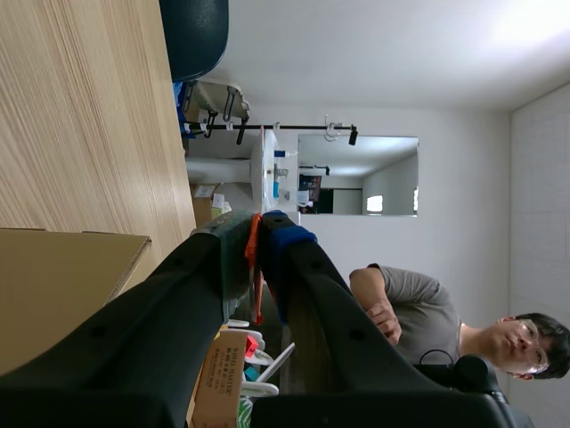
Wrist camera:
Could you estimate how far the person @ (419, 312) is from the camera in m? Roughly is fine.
Approximately 1.0m.
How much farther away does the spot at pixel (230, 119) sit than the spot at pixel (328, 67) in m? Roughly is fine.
Approximately 0.3m.
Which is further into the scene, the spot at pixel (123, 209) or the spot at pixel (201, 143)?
The spot at pixel (201, 143).
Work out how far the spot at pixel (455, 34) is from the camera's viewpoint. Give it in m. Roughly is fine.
Approximately 1.6m.
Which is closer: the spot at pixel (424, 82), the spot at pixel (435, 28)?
The spot at pixel (435, 28).
